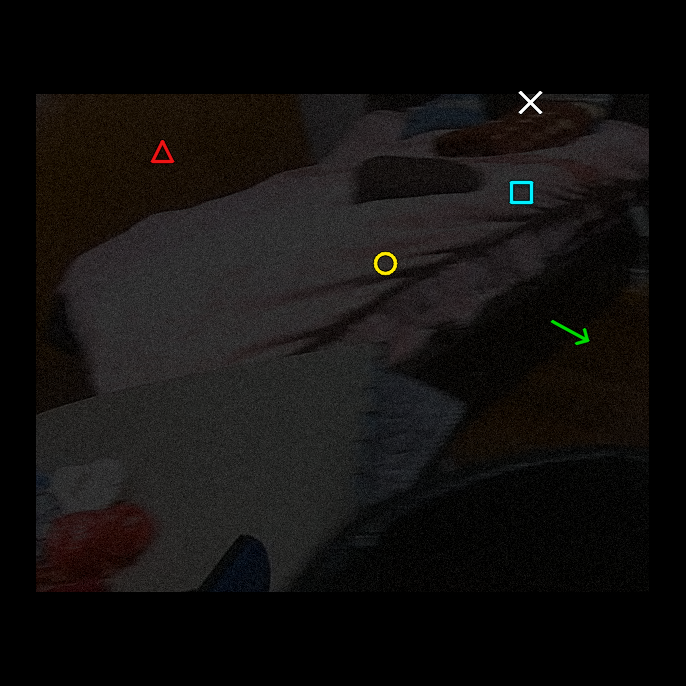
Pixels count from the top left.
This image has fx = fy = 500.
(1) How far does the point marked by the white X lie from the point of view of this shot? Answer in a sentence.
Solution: The depth at the point marked by the white X is 169.1 centimeters.
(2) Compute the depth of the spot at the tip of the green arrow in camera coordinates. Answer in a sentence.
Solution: The camera sees the spot at the tip of the green arrow at a depth of 127.5 centimeters.
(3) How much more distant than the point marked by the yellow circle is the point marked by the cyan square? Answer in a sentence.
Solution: The difference in camera distance, the point marked by the cyan square minus the point marked by the yellow circle, is 17.8 centimeters.
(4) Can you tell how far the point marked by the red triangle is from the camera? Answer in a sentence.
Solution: The camera's distance to the point marked by the red triangle comes out to 302.6 centimeters.
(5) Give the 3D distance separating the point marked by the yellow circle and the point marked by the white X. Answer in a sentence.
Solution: The point marked by the yellow circle and the point marked by the white X sit about 128.2 centimeters from each other.
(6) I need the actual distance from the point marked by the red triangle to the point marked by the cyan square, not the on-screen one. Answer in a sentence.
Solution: The distance from the point marked by the red triangle to the point marked by the cyan square is 272.1 centimeters.
